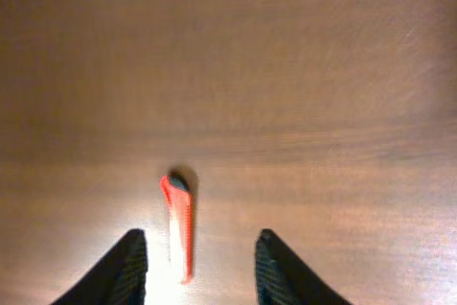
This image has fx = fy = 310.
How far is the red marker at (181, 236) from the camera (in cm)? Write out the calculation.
Real size ≈ 14.7 cm
Edge pixels: (174, 174), (187, 282)
Size in the image = √((187 - 174)² + (282 - 174)²) = 109 px
Distance = focal length × real size / size in the image = 310 × 14.7 / 109 = 41.8 cm
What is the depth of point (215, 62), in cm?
36.0
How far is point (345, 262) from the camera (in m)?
0.352
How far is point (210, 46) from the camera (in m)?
0.358
